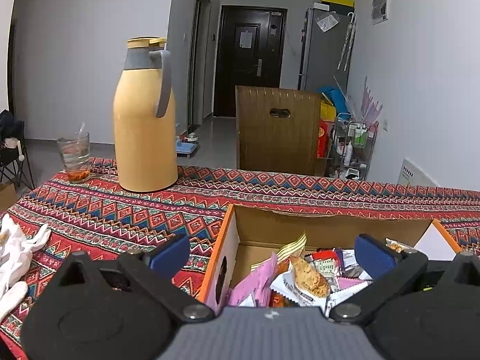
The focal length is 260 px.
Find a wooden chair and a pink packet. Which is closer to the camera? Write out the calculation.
Wooden chair: pixel (277, 128), depth ~ 111.7 cm
Pink packet: pixel (254, 282), depth ~ 23.0 cm
Depths: 23.0 < 111.7
Answer: pink packet
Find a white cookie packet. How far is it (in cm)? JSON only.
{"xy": [306, 279], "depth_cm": 23.6}
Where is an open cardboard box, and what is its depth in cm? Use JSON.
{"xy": [239, 218], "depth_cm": 36.3}
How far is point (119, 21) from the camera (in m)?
2.066
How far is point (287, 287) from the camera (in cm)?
20.0
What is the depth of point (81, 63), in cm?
219.8
